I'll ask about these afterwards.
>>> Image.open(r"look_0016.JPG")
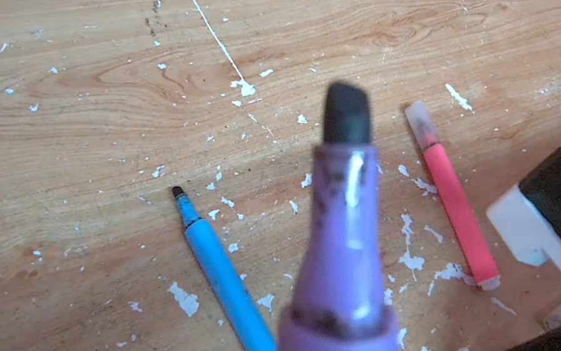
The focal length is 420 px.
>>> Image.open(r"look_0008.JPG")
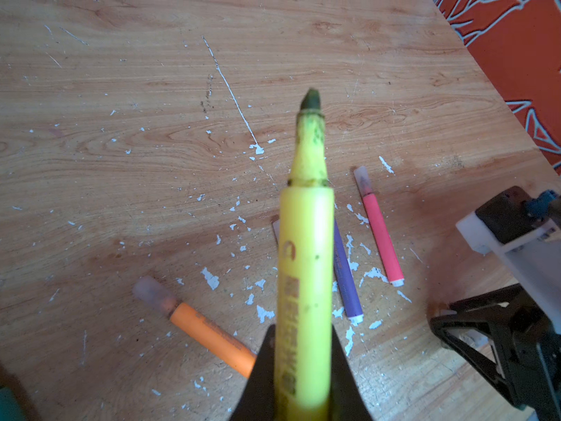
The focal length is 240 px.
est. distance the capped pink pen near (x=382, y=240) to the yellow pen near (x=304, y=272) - 228 mm.
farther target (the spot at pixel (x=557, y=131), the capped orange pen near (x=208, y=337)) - The spot at pixel (x=557, y=131).
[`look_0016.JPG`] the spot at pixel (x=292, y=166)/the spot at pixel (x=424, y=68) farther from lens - The spot at pixel (x=424, y=68).
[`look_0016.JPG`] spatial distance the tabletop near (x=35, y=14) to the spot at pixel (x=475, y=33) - 350 mm.
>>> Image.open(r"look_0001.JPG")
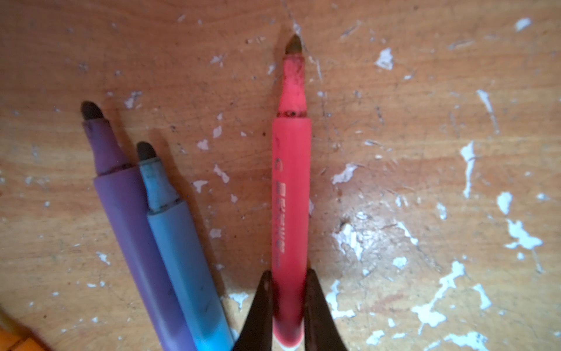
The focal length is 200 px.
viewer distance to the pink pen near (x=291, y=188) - 74 mm.
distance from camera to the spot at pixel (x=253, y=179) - 87 mm.
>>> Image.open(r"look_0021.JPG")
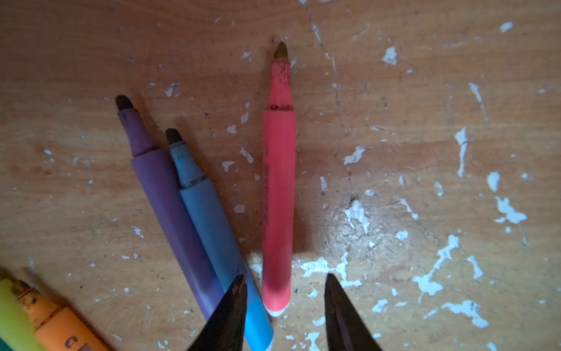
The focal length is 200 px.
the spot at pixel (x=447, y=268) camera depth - 115 mm.
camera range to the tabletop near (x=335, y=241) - 113 mm.
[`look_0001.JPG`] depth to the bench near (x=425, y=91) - 78 mm.
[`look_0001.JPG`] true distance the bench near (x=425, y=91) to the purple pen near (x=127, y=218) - 129 mm.
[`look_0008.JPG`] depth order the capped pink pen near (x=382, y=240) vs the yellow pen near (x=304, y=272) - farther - The capped pink pen.
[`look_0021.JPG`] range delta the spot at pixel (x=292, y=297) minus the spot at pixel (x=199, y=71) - 28 mm.
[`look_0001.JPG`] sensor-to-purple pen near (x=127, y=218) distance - 80 mm.
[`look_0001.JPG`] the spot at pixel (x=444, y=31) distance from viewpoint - 73 mm.
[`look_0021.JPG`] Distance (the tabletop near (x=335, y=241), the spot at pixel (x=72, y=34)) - 157 mm.
